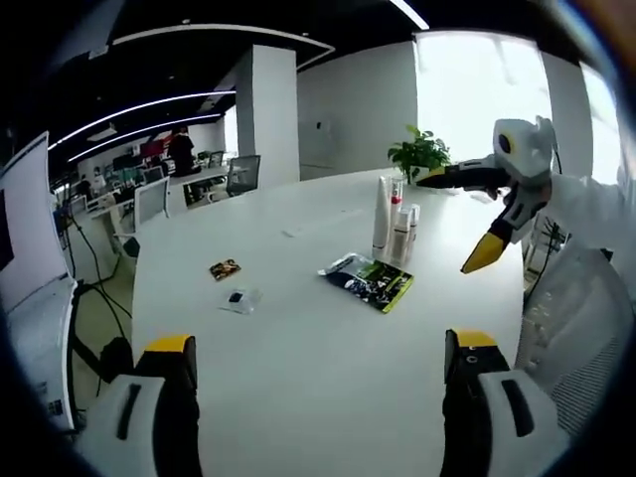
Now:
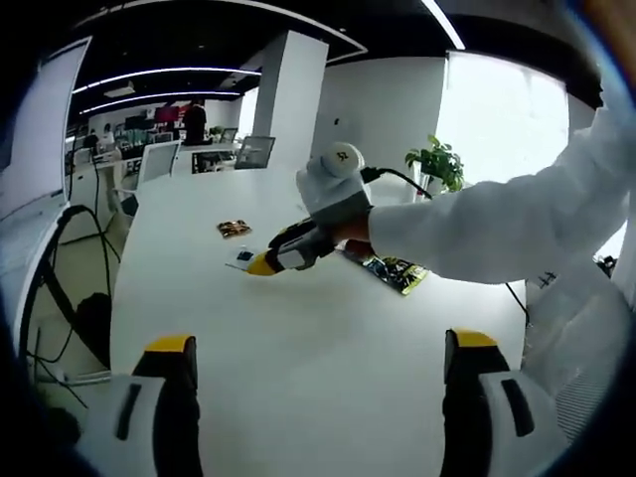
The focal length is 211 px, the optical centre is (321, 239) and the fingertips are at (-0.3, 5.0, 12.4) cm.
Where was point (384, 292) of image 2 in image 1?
[366, 313]
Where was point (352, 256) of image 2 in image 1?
[336, 280]
